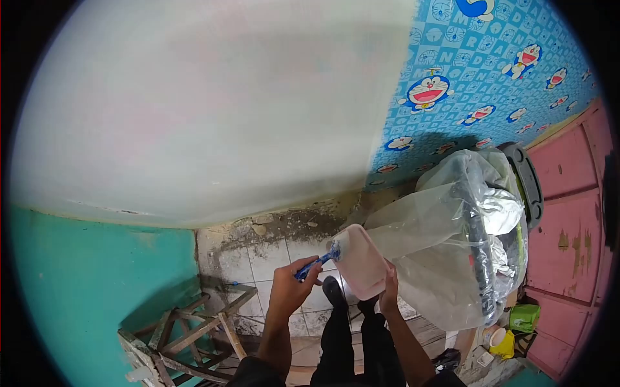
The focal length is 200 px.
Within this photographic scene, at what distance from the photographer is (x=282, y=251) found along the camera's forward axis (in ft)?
4.26

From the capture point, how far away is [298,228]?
1.30 metres

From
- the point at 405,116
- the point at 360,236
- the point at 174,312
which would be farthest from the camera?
the point at 174,312

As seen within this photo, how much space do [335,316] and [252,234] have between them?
0.78 metres

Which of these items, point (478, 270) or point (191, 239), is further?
point (191, 239)

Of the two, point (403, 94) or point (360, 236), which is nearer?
point (403, 94)

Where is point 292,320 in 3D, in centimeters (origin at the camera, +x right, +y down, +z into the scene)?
(-15.4, 84.7, 121.3)

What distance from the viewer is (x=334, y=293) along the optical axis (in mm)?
1126

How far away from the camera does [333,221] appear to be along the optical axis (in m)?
1.27

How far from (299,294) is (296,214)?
98.9 cm

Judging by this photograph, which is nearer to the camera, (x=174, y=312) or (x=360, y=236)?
(x=360, y=236)

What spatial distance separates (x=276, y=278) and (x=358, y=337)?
3.663 ft

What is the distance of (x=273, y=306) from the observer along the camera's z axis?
12.57 inches

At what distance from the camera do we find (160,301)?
2.901 feet

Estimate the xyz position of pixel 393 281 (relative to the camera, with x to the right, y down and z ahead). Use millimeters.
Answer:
(193, 197, 433)

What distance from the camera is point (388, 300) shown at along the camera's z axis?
16.39 inches

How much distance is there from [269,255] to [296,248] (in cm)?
20.5

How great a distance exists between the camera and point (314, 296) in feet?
3.95

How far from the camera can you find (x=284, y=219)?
1.32 metres

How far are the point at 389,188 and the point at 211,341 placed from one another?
1877 millimetres

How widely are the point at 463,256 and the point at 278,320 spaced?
38.2 centimetres

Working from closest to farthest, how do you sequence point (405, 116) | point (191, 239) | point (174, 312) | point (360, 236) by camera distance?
point (405, 116), point (360, 236), point (174, 312), point (191, 239)

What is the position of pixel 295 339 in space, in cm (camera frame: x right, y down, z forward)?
(-13.4, 98.6, 116.3)
